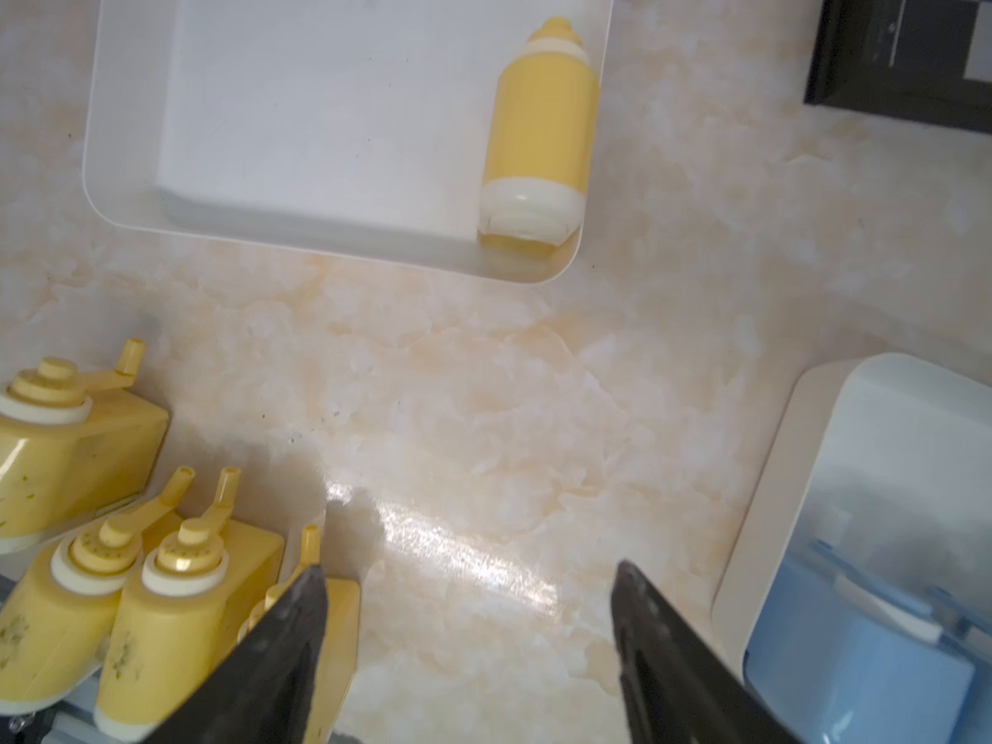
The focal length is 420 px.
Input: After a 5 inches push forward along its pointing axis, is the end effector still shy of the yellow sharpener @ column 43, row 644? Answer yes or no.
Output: No
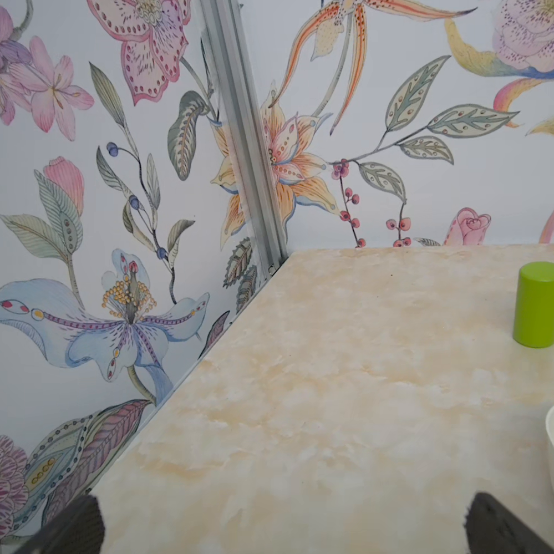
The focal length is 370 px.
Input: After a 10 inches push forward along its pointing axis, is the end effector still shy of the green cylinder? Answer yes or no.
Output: No
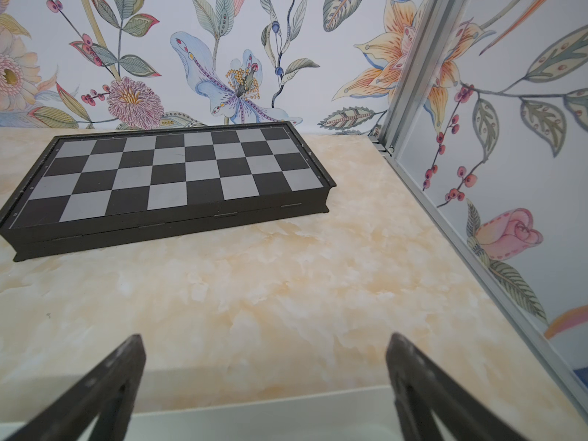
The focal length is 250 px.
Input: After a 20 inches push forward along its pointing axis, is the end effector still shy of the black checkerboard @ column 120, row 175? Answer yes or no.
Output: No
